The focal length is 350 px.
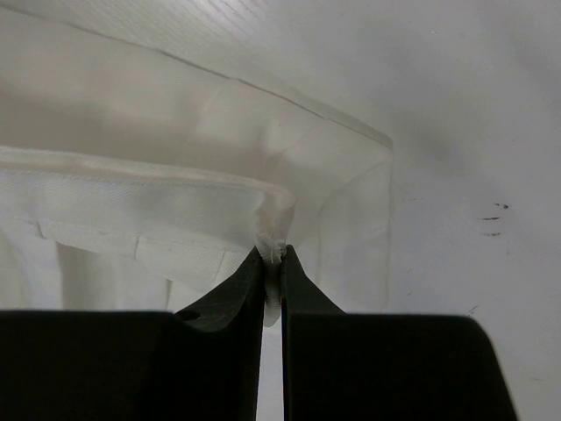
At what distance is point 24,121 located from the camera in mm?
199

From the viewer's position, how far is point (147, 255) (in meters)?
0.232

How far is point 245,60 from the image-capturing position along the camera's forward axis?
18.4cm

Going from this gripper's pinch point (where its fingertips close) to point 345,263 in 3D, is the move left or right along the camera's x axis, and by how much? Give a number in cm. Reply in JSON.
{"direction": "right", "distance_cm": 4.8}

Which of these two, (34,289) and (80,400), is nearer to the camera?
(80,400)

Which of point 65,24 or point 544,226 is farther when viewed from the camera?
point 544,226

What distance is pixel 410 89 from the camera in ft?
0.631

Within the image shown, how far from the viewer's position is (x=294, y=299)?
8.6cm

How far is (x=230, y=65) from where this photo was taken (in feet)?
0.605

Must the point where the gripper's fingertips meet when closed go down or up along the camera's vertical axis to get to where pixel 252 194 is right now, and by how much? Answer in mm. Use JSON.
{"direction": "up", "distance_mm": 28}

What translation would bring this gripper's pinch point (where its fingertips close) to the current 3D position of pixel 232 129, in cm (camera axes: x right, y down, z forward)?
(-2.7, -6.5, 5.4)

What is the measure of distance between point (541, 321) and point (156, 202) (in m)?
0.316

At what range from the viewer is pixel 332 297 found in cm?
27.1

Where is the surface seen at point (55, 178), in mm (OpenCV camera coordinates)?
(-139, -18, 204)

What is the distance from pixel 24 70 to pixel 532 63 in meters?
0.280

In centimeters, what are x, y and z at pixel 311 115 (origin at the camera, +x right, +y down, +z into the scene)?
(1.3, -5.4, 20.0)

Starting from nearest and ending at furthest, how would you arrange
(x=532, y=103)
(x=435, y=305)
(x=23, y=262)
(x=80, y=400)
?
(x=80, y=400)
(x=532, y=103)
(x=23, y=262)
(x=435, y=305)

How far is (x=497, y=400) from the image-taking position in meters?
0.029

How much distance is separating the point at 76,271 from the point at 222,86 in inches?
6.78

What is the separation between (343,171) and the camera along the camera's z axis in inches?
8.57

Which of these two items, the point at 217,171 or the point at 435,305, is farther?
the point at 435,305

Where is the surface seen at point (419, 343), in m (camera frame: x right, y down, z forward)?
(0.012, 0.013, 0.032)

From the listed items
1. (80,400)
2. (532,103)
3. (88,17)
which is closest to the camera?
(80,400)

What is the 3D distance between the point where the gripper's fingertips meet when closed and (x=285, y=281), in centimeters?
5.0

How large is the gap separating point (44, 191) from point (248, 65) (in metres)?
0.146

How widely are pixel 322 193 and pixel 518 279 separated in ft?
0.559

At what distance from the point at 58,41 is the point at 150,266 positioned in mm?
145
